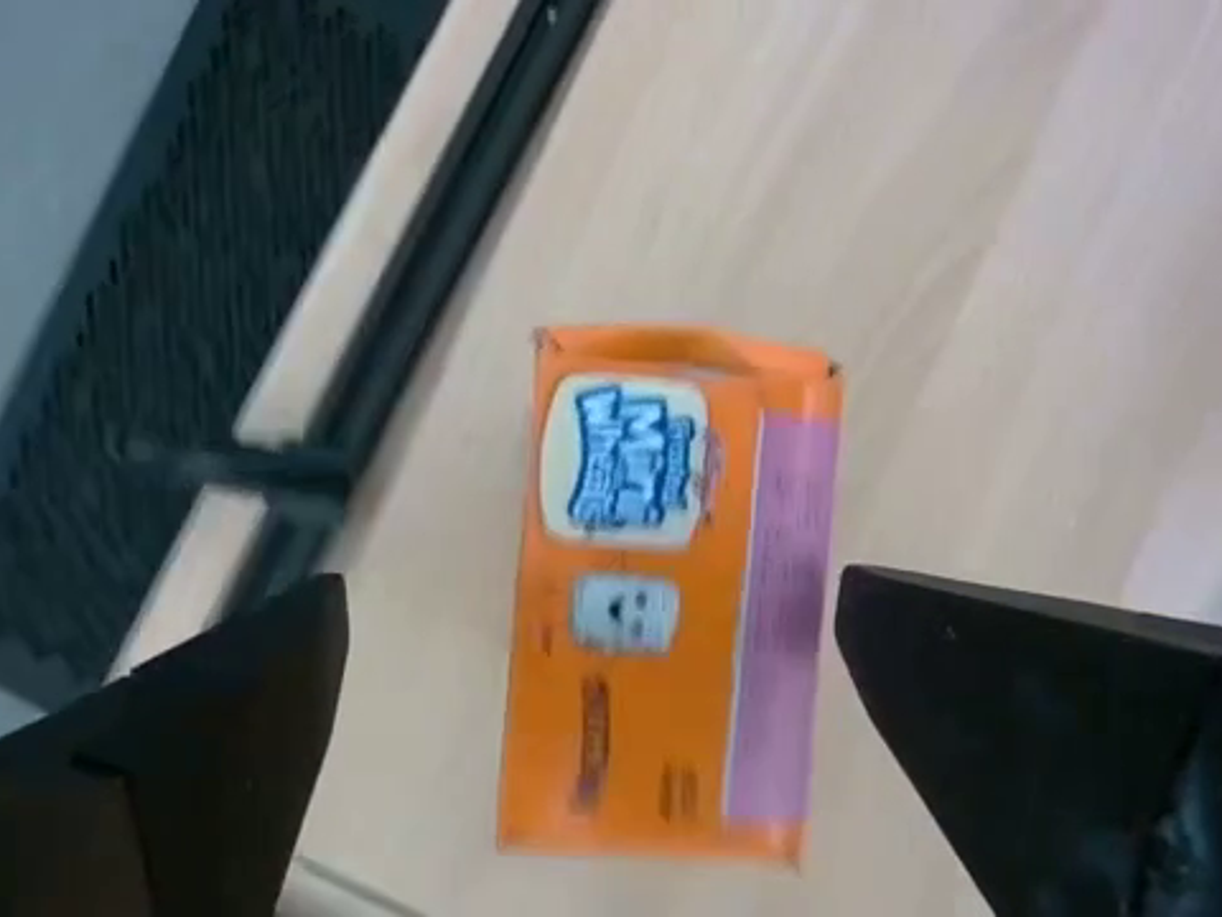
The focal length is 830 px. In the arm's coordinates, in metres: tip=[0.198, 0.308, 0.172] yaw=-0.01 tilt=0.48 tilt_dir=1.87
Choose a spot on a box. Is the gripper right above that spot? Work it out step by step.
Box: at (673, 599)
Where the gripper would land: (590, 611)
Offset right in the image ~ 0.011 m
Offset up in the image ~ 0.002 m
Image right, in the arm's axes = (cos(yaw), sin(yaw)) = (cos(-0.01), sin(-0.01)) = (1.000, -0.010)
Image up, in the arm's axes = (-sin(yaw), cos(yaw)) = (0.010, 1.000)
Move = offset right * image right + offset up * image up = 0.011 * (1.000, -0.010) + 0.002 * (0.010, 1.000) = (0.011, 0.002) m
New position = tip + move = (0.198, 0.308) + (0.011, 0.002) = (0.209, 0.310) m
Length of the move = sqrt(0.011**2 + 0.002**2) = 0.011 m
Lined up (within 0.02 m)? 0.011 < 0.02, so yes
